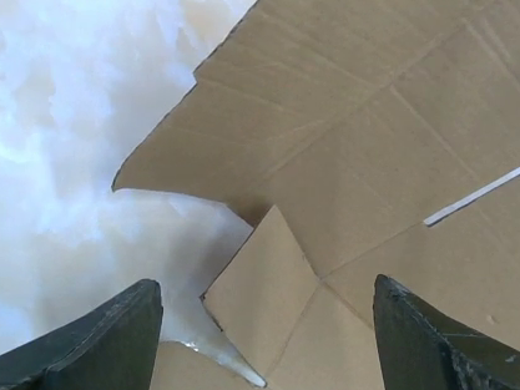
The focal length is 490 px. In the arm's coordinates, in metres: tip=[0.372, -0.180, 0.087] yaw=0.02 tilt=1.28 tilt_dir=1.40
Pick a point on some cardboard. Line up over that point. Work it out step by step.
Cardboard: at (409, 64)
Where the gripper would land: (178, 322)
Error right in the picture ≈ 0.034 m
Error up in the picture ≈ 0.073 m
Picture right, in the arm's axes = (cos(yaw), sin(yaw)) = (cos(0.02), sin(0.02)) = (1.000, 0.020)
Picture up, in the arm's axes = (-sin(yaw), cos(yaw)) = (-0.020, 1.000)
Move = error right * picture right + error up * picture up = 0.034 * (1.000, 0.020) + 0.073 * (-0.020, 1.000) = (0.033, 0.074) m
Goal = tip + move = (0.372, -0.180) + (0.033, 0.074) = (0.405, -0.106) m
Length of the move = sqrt(0.033^2 + 0.074^2) = 0.081 m
Lined up before the move (within 0.02 m)? 0.081 >= 0.02, so no
